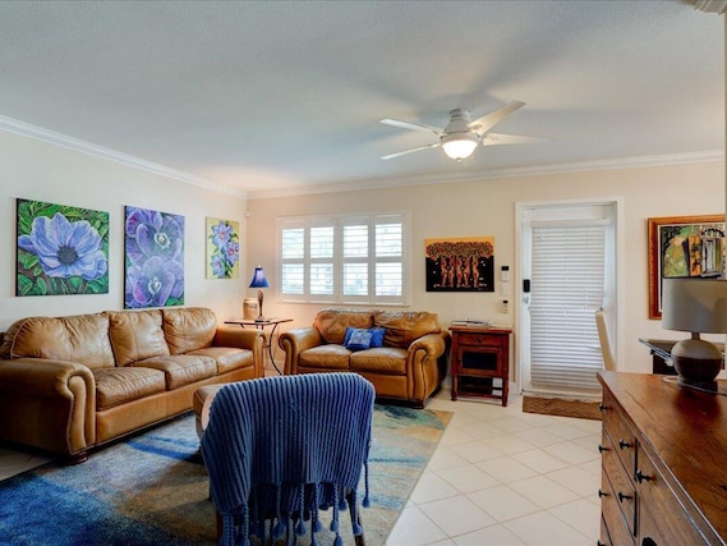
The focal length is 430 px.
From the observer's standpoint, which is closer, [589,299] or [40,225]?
[40,225]

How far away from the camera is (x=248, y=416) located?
1.63 meters

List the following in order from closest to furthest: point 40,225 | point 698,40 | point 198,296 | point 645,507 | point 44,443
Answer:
point 645,507 < point 698,40 < point 44,443 < point 40,225 < point 198,296

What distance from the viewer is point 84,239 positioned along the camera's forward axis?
3841 mm

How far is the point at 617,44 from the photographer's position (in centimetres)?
222

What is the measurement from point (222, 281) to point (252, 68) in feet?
11.8

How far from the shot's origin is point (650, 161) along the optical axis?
4.28m

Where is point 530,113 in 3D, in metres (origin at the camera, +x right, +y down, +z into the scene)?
(1.22, -1.17, 3.15)

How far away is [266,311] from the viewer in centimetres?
595

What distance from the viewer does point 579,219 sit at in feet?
15.1

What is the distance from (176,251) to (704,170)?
5460mm

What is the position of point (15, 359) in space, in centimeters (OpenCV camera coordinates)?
(-249, 62, 304)

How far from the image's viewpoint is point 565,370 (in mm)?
4648

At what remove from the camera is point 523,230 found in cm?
477

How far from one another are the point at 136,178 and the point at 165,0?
2.92 meters

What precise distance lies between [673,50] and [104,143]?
4.28 m

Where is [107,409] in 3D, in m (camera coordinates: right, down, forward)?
(-1.82, 0.98, 3.04)

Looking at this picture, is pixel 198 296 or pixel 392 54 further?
pixel 198 296

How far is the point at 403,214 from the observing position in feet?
17.1

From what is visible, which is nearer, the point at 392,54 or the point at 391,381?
the point at 392,54

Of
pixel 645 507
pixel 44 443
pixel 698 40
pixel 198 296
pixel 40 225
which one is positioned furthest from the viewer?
pixel 198 296

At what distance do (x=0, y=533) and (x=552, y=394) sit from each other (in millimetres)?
4619

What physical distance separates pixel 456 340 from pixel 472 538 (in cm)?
248
